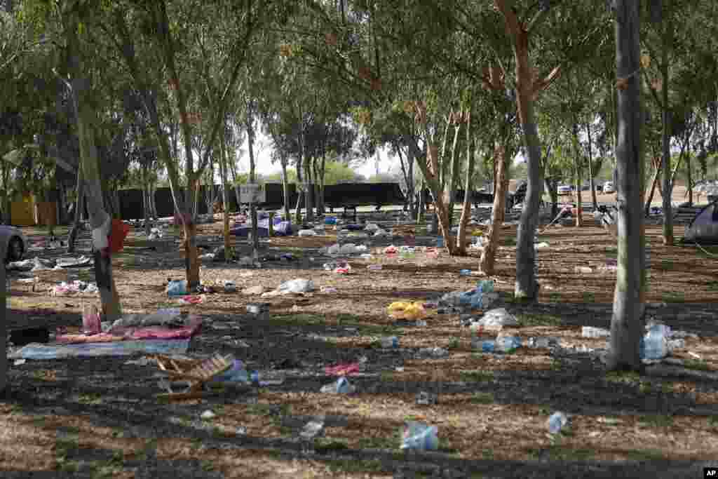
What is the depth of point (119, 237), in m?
8.367
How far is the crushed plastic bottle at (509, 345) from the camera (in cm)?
683.0
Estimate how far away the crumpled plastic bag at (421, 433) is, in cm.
421.5
